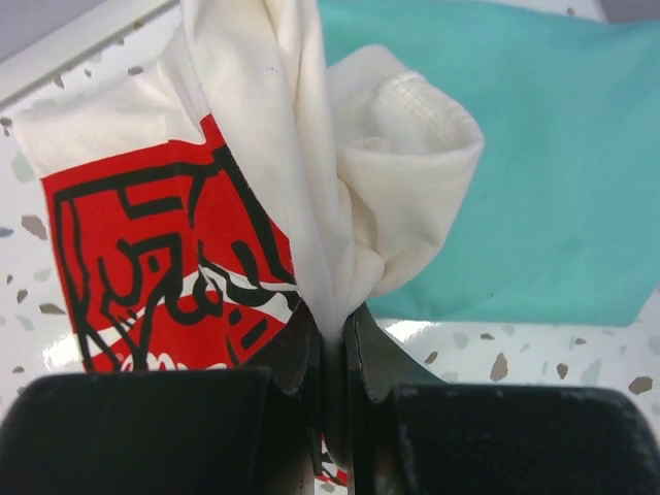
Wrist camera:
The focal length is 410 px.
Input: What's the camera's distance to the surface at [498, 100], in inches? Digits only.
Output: 10.3
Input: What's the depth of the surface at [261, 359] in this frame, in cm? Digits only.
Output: 8.5
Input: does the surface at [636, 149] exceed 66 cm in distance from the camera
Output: No.
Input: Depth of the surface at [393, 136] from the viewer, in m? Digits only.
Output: 0.144
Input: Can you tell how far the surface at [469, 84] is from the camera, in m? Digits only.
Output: 0.259
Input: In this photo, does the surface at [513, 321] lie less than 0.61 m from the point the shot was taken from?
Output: Yes.
